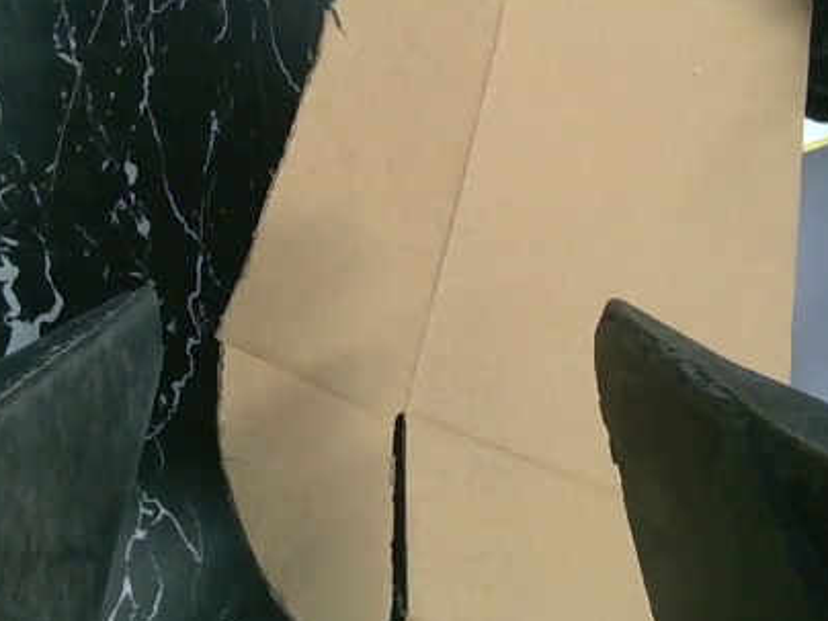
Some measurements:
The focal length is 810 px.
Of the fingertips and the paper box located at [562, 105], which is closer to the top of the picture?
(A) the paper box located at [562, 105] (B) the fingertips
(A) the paper box located at [562, 105]
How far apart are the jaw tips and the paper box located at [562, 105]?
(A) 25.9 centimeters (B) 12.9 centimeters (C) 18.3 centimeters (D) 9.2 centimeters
(B) 12.9 centimeters
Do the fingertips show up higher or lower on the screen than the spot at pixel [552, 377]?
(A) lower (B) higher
(B) higher
